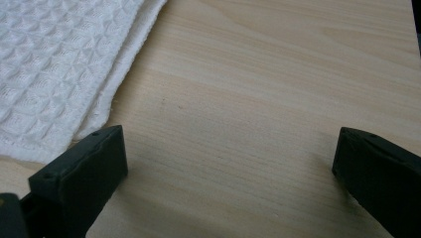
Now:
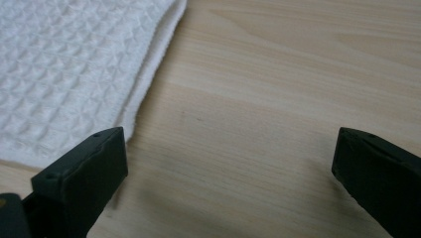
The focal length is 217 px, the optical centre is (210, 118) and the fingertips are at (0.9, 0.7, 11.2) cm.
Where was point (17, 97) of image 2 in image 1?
out of view
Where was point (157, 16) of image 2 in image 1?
out of view
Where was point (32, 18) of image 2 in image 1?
out of view
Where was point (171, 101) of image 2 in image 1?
[151, 87]
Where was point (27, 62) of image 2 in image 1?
out of view
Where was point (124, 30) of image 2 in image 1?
[104, 12]
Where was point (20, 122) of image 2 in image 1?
out of view
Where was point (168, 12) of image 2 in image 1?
out of view
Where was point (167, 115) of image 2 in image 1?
[146, 102]
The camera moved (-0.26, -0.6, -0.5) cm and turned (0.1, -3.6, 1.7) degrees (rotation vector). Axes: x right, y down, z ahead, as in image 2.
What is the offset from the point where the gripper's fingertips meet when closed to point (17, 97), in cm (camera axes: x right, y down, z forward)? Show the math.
In image 1: out of view, so can't triangulate
Estimated depth ~ 13.0 cm
Right of the camera = (x - centre x) * depth / focal length = (17 - 210) * 13.0 / 217 = -11.6 cm
Down from the camera = (y - centre y) * depth / focal length = (97 - 118) * 13.0 / 217 = -1.3 cm
Offset = (right, down, depth) - fingertips = (-11.6, -1.3, 13.0) - (0.9, 0.7, 11.2) = (-12.5, -2.0, 1.8) cm
If I closed now, would that point be between the fingertips? no
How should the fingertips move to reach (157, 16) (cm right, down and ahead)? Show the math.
In image 1: out of view, so can't triangulate
Estimated depth ~ 14.6 cm
Right of the camera = (x - centre x) * depth / focal length = (157 - 210) * 14.6 / 217 = -3.6 cm
Down from the camera = (y - centre y) * depth / focal length = (16 - 118) * 14.6 / 217 = -6.9 cm
Offset = (right, down, depth) - fingertips = (-3.6, -6.9, 14.6) - (0.9, 0.7, 11.2) = (-4.5, -7.6, 3.4) cm
If I closed now, would that point be between the fingertips? no
